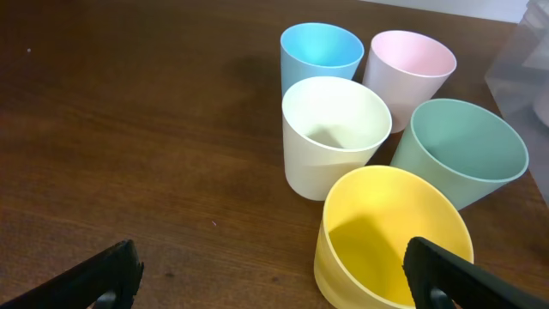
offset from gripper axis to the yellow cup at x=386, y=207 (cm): 7.4 right, then 4.0 down
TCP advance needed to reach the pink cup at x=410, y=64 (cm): 22.9
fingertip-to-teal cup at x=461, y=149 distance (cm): 21.0
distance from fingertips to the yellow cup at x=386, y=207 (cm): 11.5
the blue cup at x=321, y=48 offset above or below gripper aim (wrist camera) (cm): 4.5 up
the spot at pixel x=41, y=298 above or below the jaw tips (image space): below
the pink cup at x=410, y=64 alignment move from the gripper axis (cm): 14.0 right, then 3.0 up
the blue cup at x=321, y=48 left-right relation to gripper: right
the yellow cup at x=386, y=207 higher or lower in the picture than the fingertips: higher
